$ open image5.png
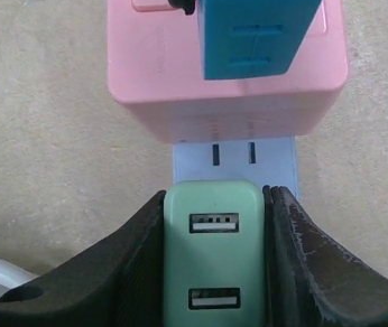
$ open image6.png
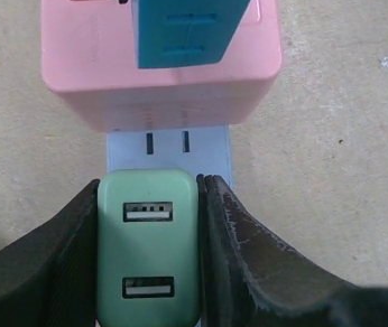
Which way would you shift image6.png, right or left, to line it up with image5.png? right
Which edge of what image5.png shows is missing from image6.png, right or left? left
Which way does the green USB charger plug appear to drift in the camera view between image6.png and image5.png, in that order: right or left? right
